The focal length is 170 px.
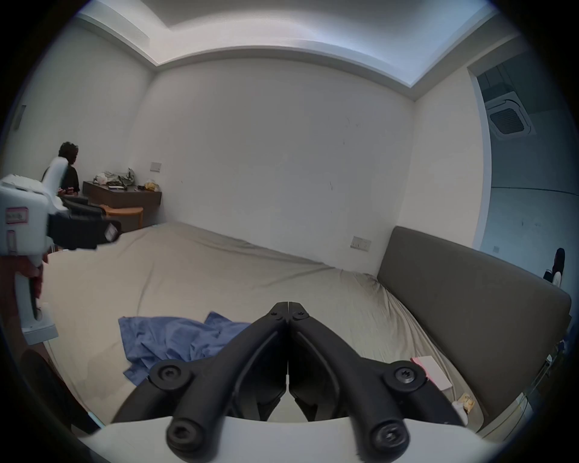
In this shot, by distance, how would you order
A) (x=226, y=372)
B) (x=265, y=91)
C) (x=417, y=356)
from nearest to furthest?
(x=226, y=372) → (x=417, y=356) → (x=265, y=91)

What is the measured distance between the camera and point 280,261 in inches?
48.96

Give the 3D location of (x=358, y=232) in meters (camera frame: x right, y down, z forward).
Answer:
(0.593, 0.007, 1.394)

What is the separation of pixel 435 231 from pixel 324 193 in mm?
895

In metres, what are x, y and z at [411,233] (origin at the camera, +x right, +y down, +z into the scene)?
(0.897, 0.015, 1.060)

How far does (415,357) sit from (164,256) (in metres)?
1.342

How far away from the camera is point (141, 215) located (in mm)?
1145

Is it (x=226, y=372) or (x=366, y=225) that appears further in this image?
(x=366, y=225)

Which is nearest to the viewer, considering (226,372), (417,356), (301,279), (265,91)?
(226,372)

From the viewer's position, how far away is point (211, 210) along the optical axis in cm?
143.9

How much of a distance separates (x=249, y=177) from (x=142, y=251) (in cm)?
98.8

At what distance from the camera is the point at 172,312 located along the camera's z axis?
1.534 ft

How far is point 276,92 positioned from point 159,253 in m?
1.580

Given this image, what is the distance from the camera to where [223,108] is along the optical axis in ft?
4.146

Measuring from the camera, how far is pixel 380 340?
584mm

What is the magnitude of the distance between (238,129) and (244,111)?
19.5 centimetres

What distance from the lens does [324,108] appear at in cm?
122.6

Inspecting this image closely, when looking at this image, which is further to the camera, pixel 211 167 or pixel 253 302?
pixel 211 167

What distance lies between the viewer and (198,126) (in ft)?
4.272

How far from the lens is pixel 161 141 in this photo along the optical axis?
1.337 meters

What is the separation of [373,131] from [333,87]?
1.845 ft

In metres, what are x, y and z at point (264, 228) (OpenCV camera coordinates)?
(-0.212, -0.024, 1.439)

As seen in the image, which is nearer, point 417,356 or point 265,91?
point 417,356
